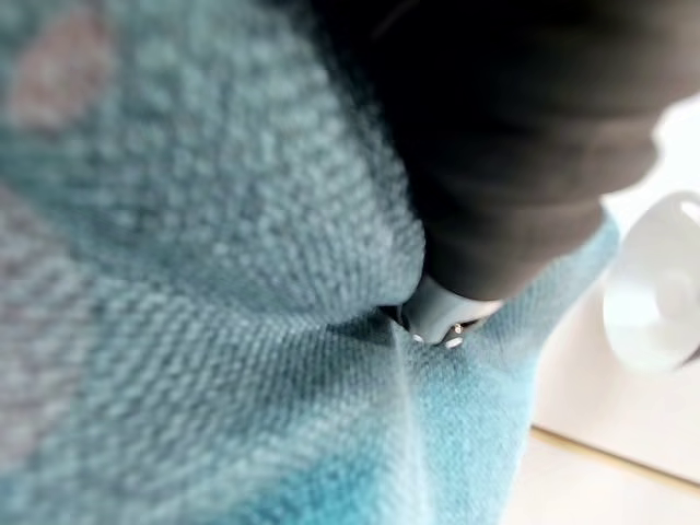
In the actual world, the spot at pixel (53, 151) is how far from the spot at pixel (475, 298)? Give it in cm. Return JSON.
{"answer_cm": 7.5}
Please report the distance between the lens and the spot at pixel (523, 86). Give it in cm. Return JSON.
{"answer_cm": 4.5}
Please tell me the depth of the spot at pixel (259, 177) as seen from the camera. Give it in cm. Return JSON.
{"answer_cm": 4.9}
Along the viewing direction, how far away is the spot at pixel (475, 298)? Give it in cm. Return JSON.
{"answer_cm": 7.4}
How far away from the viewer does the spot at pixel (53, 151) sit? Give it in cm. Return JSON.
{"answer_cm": 4.1}
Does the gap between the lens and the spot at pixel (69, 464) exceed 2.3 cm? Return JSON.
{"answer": true}
